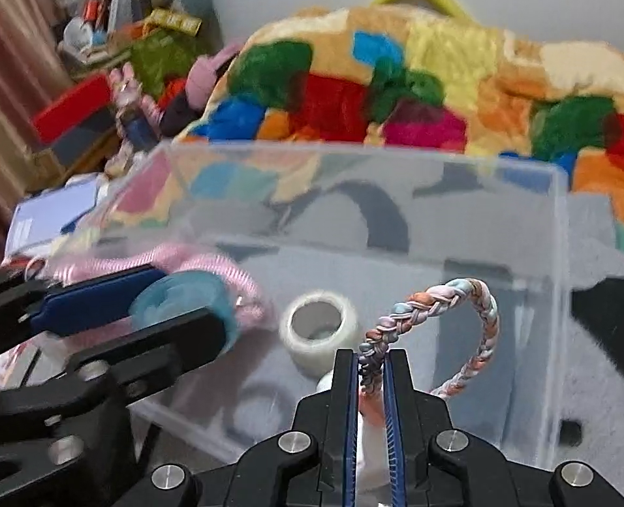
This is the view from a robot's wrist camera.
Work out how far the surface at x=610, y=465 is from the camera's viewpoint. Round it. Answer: 12 centimeters
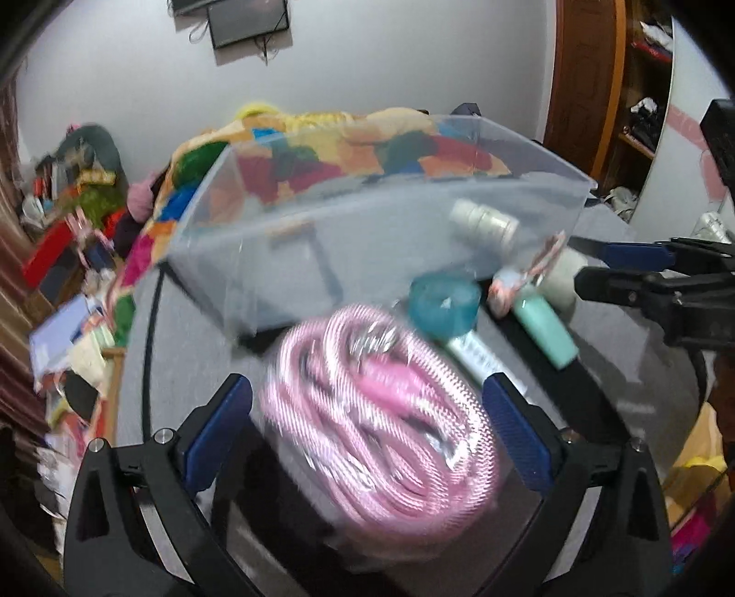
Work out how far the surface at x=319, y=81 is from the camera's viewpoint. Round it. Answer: 121 centimeters
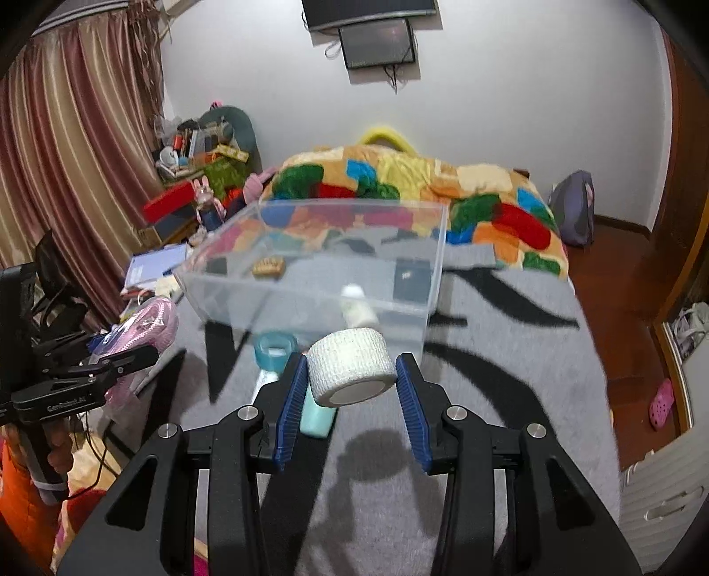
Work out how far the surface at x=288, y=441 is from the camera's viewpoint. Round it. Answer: 7 centimeters
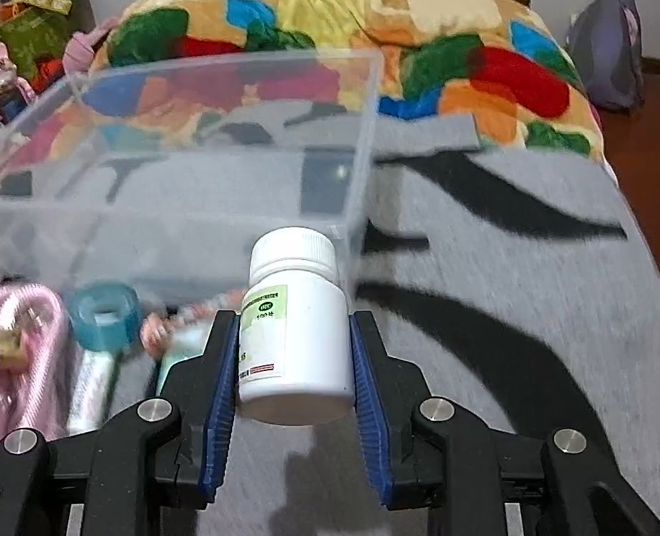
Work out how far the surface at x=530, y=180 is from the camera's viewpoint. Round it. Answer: 27 centimeters
